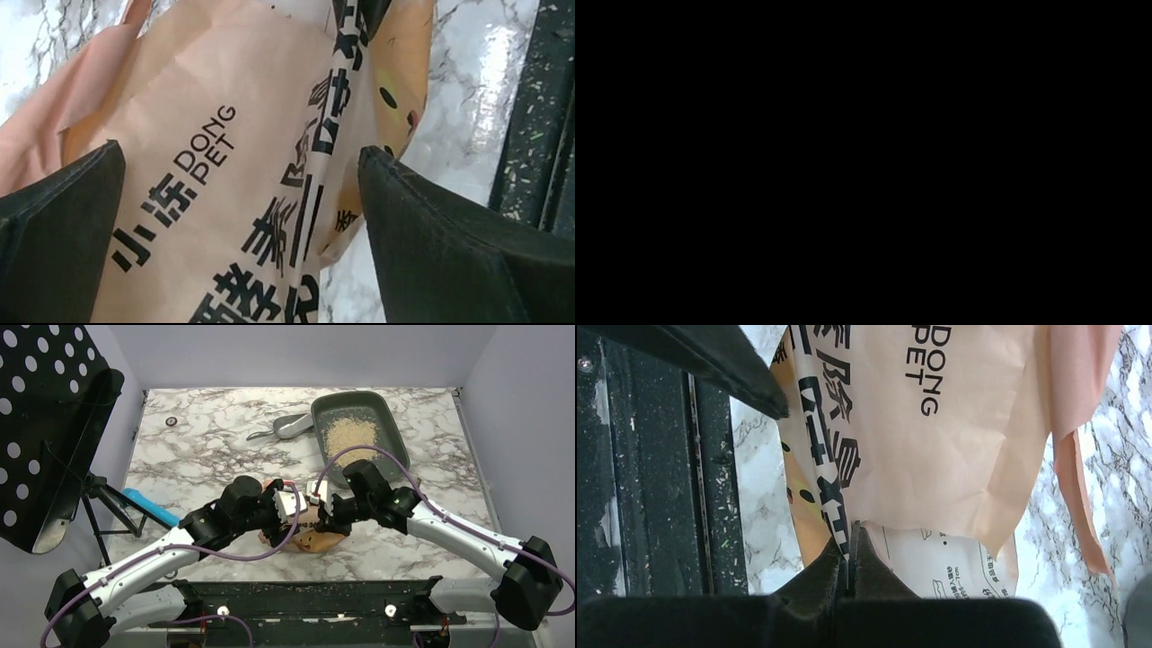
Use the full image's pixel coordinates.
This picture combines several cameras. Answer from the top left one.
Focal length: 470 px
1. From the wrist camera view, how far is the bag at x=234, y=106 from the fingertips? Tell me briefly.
It's 29 mm.
